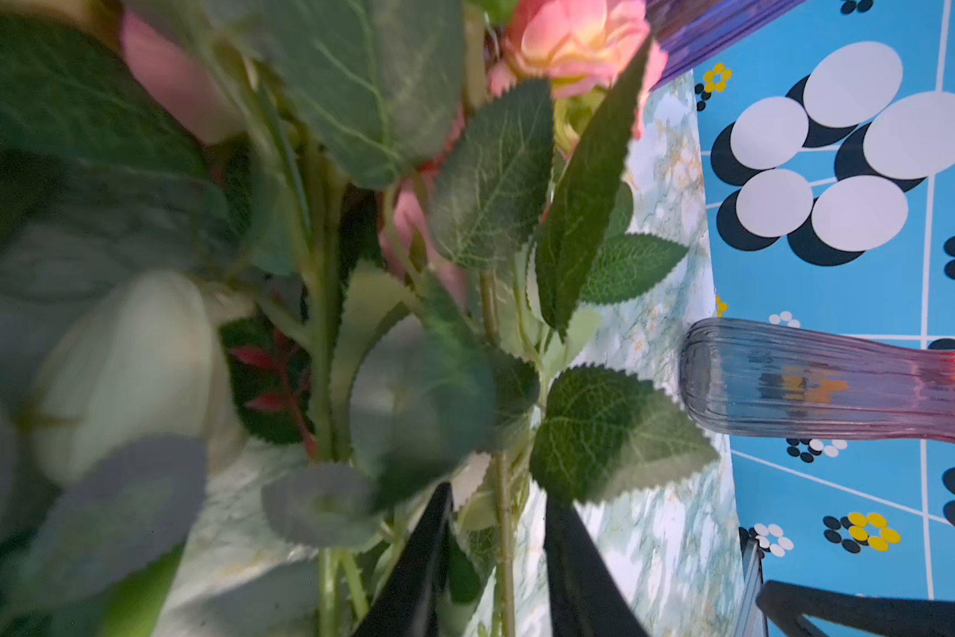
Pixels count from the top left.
How far are you from the white rosebud near (x=135, y=375)? Measure from the fingertips. Answer in cm.
Answer:
7.9 centimeters
